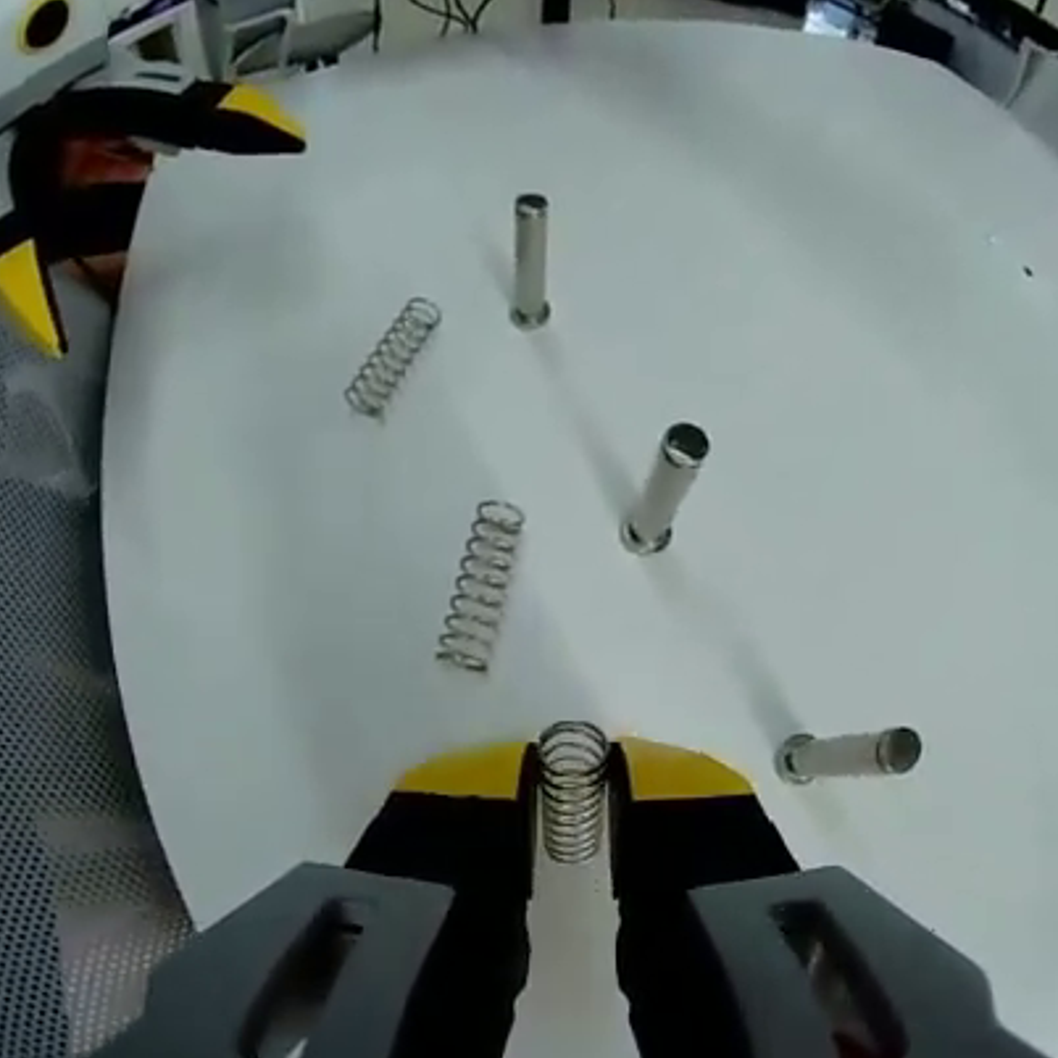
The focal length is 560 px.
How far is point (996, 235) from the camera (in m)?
0.309
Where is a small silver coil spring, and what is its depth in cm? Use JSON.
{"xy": [377, 380], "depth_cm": 21.1}
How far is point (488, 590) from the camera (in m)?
0.174
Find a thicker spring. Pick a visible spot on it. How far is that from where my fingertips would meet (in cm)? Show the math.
Where the fingertips would meet: pixel (571, 753), depth: about 12.5 cm
Thicker spring: pixel (498, 522), depth: about 18.5 cm
Forward = object depth - fingertip depth = 18.5 - 12.5 = 6.0 cm
Right of the fingertips: about -2.3 cm
Down from the fingertips: about -5.4 cm
Straight-line distance = sqrt(forward^2 + right^2 + down^2) = sqrt(6.0^2 + (-2.3)^2 + (-5.4)^2) = 8.4 cm
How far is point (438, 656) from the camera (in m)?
0.164
